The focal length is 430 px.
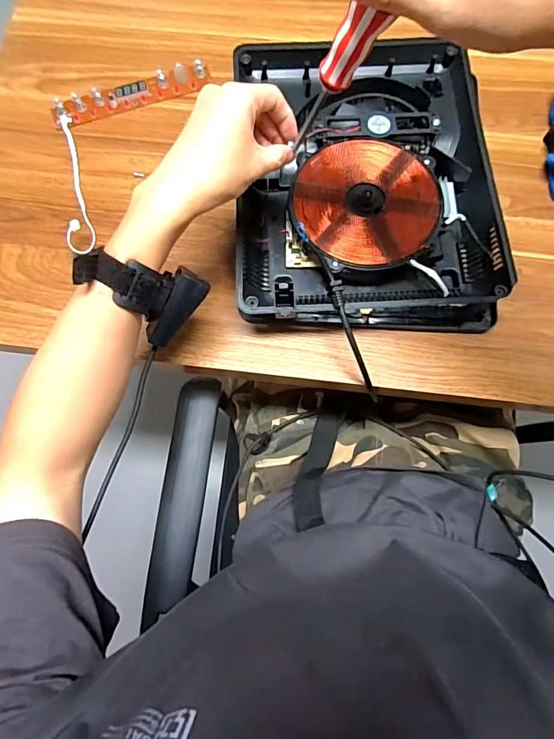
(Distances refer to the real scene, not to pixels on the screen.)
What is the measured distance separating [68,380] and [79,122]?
1.337 feet

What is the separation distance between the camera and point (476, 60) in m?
0.596

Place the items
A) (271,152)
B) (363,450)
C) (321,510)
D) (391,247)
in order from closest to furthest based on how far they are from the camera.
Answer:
1. (271,152)
2. (391,247)
3. (321,510)
4. (363,450)

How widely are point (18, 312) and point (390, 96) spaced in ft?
1.620

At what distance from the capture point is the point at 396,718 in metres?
0.236

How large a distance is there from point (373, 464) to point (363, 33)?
43.4 cm

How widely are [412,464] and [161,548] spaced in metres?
0.321

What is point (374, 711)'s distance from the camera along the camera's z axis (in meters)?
0.242

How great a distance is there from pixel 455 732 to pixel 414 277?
0.373 metres

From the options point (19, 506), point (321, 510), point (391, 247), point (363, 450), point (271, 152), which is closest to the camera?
point (19, 506)

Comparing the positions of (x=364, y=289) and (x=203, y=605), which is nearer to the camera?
(x=203, y=605)

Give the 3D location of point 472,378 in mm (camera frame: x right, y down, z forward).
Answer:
(205, 10, 451)

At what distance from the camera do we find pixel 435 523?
18.64 inches

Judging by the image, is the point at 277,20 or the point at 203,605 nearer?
the point at 203,605

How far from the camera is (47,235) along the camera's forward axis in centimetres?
51.1

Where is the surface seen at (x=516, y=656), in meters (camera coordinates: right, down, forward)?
(0.151, 0.181, 0.272)

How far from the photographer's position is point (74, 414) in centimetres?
32.3

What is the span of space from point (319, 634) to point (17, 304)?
17.83 inches

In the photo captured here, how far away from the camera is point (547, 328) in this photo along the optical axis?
0.470 metres

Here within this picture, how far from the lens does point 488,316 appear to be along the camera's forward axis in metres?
0.464

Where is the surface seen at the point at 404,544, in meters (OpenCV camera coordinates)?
(0.131, 0.179, 0.441)

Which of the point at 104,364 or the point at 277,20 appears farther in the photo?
the point at 277,20

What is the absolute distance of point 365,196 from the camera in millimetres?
448
